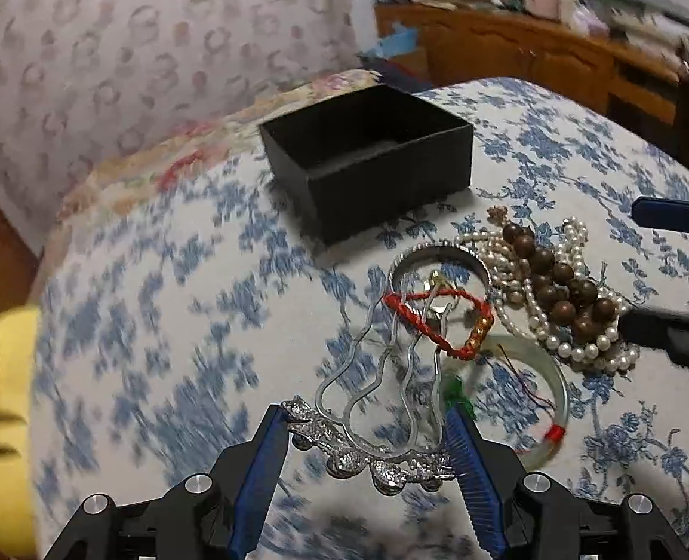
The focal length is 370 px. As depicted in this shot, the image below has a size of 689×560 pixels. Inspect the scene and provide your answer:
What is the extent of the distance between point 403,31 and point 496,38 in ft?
1.913

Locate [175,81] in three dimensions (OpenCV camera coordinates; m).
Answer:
(-0.921, -1.092, 1.633)

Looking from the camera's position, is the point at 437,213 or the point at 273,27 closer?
the point at 437,213

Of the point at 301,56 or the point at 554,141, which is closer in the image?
the point at 554,141

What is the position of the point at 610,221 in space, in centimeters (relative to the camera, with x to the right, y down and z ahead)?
(20.6, -5.2, 23.1)

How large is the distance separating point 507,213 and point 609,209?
0.096 metres

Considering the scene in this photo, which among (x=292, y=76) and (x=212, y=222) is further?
(x=292, y=76)

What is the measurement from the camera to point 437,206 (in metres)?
0.266

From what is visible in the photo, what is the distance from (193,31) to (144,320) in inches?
77.58

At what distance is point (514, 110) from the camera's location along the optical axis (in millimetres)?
374

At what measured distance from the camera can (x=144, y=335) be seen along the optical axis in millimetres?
233

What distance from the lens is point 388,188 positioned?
242 mm

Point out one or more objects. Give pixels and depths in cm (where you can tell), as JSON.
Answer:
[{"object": "jade bangle", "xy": [540, 392]}, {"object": "silver hair comb", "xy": [369, 392], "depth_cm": 17.8}, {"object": "metal bangle", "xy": [441, 266]}, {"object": "open black box", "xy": [369, 159], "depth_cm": 21.9}, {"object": "pearl necklace", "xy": [578, 352]}, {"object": "red cord bracelet", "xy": [438, 320]}]

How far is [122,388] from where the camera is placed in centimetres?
20.5

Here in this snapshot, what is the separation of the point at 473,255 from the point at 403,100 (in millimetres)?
171

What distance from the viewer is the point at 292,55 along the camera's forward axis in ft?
6.058

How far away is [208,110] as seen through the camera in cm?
183.3

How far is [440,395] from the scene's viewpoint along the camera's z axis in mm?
170
